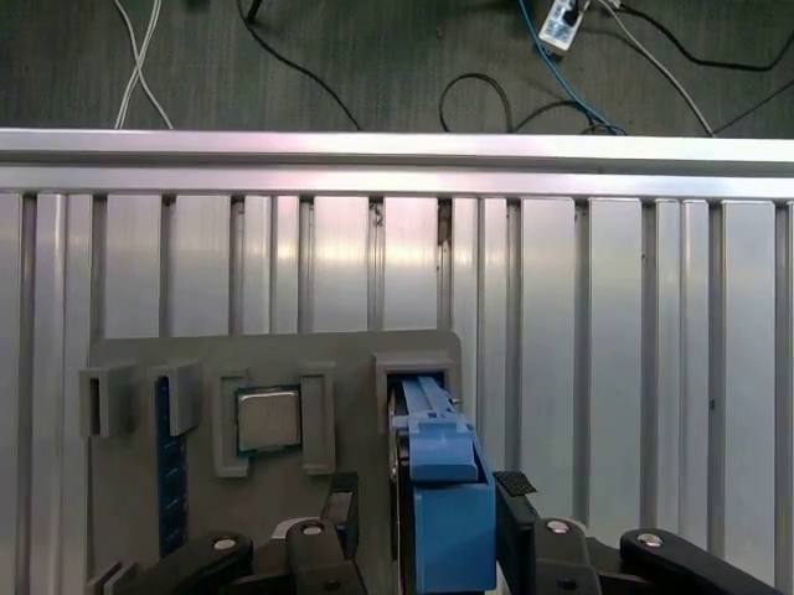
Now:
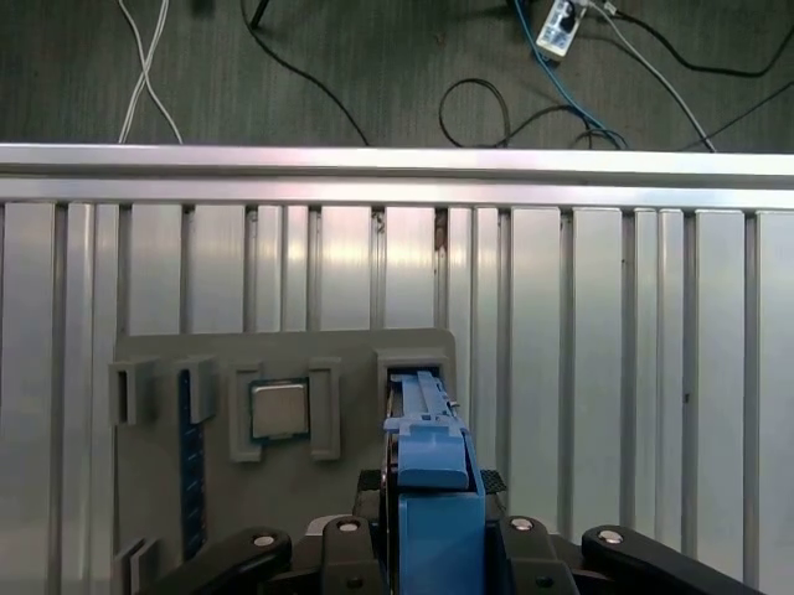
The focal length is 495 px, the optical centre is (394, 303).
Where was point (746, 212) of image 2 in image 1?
[776, 203]
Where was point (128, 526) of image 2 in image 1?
[103, 547]
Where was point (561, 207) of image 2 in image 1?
[575, 198]
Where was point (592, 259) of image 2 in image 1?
[609, 254]
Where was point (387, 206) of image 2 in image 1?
[386, 196]
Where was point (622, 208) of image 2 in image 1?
[641, 199]
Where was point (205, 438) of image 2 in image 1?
[187, 451]
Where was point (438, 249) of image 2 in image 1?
[441, 244]
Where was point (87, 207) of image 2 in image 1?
[58, 198]
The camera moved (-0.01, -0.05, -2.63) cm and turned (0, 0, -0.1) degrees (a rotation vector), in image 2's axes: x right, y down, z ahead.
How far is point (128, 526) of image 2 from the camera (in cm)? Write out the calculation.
Same point in image 1: (103, 547)
Lens distortion: small
Without the rotation = (103, 547) rotated by (0, 0, 0.1) degrees = (103, 546)
Disparity in x = 103 − 128 = -25 px
Pixels from centre = 103 − 394 = -291 px
Depth = (focal length × move right − pixels from centre × move ahead) / disparity = (495 × (-0.01) − (-291) × (-2.63)) / (-25) = (-4.95 − 765.33) / (-25) = -770.28 / (-25) = 30.8 cm
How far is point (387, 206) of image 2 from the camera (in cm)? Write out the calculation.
Same point in image 1: (386, 196)
Lens distortion: small
Without the rotation = (386, 196) rotated by (0, 0, 0.1) degrees = (386, 196)
Disparity in y = 196 − 206 = -10 px
Pixels from centre = 196 − 303 = -107 px
Depth = (focal length × move down − pixels from centre × move ahead) / disparity = (495 × (-0.05) − (-107) × (-2.63)) / (-10) = (-24.75 − 281.41) / (-10) = -306.16 / (-10) = 30.6 cm
